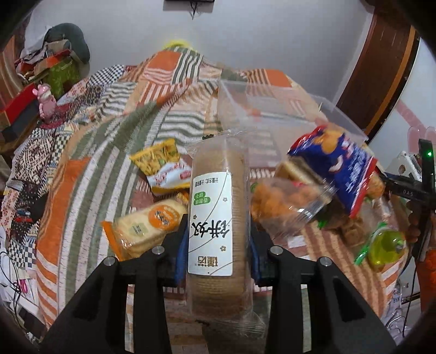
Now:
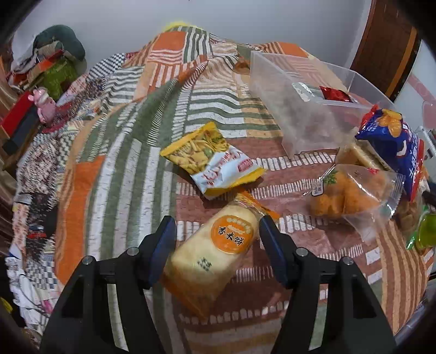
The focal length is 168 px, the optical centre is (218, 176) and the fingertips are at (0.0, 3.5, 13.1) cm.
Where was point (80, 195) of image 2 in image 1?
[68, 185]
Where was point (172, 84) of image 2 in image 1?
[151, 105]
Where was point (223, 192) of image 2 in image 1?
[167, 192]
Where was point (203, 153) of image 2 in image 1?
[158, 162]
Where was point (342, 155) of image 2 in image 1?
[277, 170]
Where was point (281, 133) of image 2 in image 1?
[230, 152]
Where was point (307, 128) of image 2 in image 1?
[254, 149]
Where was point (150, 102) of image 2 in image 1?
[131, 119]
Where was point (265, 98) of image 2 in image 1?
[225, 123]
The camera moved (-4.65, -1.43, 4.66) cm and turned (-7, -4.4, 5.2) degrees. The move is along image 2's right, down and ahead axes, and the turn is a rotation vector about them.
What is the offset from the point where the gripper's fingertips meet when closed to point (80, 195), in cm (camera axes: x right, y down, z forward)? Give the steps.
In image 1: (68, 185)
Lens distortion: too large to triangulate
Estimated depth ≈ 17.5 cm
Right of the camera ≈ -19.2 cm
Down from the camera ≈ 2.7 cm
Offset = (right, down, depth) - fingertips = (-19.2, 2.7, 17.5) - (0.0, 3.5, 13.1) = (-19.2, -0.8, 4.4) cm
Between the fingers? no
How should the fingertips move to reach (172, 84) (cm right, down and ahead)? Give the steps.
In image 1: (151, 105)
Lens distortion: too large to triangulate
Estimated depth ≈ 21.9 cm
Right of the camera ≈ -6.9 cm
Down from the camera ≈ -13.8 cm
Offset = (right, down, depth) - fingertips = (-6.9, -13.8, 21.9) - (0.0, 3.5, 13.1) = (-6.9, -17.3, 8.8) cm
Between the fingers? no
